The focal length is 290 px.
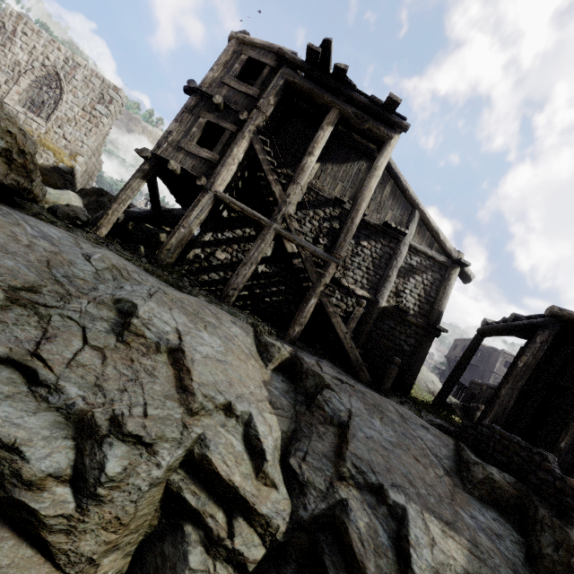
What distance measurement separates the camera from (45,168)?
16.7 m

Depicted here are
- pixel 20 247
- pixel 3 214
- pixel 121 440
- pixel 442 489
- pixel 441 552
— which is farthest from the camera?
pixel 442 489

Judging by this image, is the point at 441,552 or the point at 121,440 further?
the point at 441,552

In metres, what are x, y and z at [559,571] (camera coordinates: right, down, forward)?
(4.14, 4.33, 4.36)

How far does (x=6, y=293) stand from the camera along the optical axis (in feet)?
13.5

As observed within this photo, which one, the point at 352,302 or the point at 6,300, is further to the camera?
the point at 352,302

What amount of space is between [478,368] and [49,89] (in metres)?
50.5

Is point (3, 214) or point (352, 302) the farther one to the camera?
point (352, 302)

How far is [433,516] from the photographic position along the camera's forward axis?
4840 millimetres

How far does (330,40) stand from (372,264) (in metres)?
7.70

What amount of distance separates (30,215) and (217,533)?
23.2 feet

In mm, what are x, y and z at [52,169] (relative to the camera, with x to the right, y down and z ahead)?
(-13777, -6875, 16859)

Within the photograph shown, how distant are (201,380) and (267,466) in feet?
6.02

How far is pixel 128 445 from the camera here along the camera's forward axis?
12.9 ft

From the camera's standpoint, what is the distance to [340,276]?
11.7 metres

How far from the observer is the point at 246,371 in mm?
6145

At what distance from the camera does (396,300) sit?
38.6 ft

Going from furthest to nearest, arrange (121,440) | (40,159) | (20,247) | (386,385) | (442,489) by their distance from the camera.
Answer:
(40,159)
(386,385)
(442,489)
(20,247)
(121,440)

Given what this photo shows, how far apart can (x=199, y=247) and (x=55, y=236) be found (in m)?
5.90

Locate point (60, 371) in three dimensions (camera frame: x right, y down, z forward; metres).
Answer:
(-3.12, 1.17, 3.96)

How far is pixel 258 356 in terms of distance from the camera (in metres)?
7.18

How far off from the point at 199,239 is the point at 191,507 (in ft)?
29.3

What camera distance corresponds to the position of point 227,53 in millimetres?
10094
